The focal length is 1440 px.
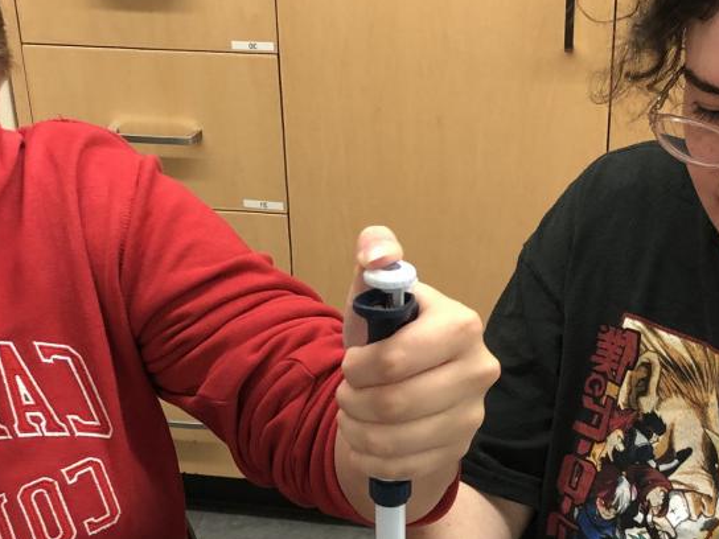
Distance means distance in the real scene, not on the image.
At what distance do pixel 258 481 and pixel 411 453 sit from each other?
0.32 meters

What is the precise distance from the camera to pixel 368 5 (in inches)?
83.9

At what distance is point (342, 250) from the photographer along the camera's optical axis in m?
2.33

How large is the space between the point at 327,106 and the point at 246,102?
12 centimetres

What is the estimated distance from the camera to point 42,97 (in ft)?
7.46

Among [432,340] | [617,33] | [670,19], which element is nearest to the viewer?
[432,340]

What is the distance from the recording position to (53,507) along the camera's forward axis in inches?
41.5

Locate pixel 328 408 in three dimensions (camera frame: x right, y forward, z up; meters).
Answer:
(-0.02, 1.01, -0.10)

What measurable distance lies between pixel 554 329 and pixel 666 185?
144 millimetres

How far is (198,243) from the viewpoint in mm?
1114

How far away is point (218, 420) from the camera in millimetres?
1095

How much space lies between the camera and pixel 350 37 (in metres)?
2.16

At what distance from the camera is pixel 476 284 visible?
2327 millimetres

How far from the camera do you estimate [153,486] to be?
111cm

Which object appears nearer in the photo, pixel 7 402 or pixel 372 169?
pixel 7 402

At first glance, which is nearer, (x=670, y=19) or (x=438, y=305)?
(x=438, y=305)

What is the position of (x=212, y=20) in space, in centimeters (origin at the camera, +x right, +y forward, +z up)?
(-22, 218, 37)

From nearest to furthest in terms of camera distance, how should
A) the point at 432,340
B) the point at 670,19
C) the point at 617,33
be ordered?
the point at 432,340 → the point at 670,19 → the point at 617,33

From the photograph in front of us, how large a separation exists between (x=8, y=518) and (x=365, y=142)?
1.28 m

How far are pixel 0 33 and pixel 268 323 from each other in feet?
0.93

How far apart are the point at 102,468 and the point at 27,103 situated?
1.32m

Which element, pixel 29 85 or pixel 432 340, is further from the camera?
pixel 29 85

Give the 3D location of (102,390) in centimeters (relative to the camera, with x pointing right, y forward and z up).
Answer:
(-19, 108, -9)
